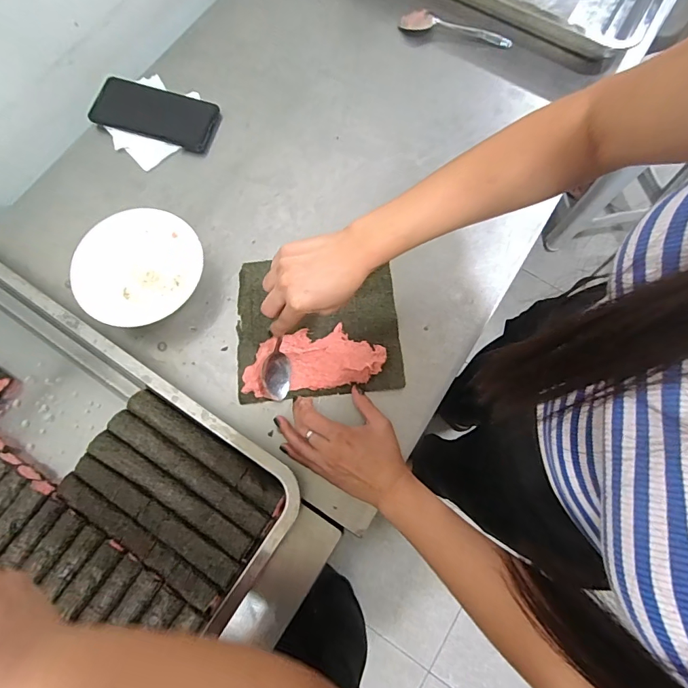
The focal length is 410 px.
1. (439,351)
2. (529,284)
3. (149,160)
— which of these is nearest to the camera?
(439,351)

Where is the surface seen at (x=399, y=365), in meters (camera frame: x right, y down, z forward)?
(0.067, 0.026, 0.491)

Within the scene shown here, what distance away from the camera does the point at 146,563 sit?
42.0cm

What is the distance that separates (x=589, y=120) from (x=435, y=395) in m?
0.302

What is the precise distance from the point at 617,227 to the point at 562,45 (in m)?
0.995

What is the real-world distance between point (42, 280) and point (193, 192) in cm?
22.0

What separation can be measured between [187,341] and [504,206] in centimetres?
38.1

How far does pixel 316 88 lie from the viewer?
0.608 metres

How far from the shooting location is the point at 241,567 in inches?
16.34

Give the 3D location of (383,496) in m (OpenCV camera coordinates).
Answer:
(0.040, 0.153, 0.412)

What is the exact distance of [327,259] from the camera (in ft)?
1.240

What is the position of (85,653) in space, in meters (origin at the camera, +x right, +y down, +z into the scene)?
(-0.180, 0.216, 0.290)

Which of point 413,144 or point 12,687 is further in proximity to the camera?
point 413,144

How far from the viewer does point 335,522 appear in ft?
1.485

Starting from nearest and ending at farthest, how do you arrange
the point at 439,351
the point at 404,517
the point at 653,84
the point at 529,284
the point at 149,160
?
the point at 653,84
the point at 404,517
the point at 439,351
the point at 149,160
the point at 529,284

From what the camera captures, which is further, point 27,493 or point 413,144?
point 413,144

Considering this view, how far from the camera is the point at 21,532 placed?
0.421m

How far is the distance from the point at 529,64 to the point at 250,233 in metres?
0.499

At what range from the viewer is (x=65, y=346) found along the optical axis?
19.60 inches

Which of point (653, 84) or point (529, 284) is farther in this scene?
point (529, 284)

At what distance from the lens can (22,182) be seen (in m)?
0.593

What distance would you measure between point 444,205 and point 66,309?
1.380ft

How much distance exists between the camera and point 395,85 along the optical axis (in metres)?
0.606
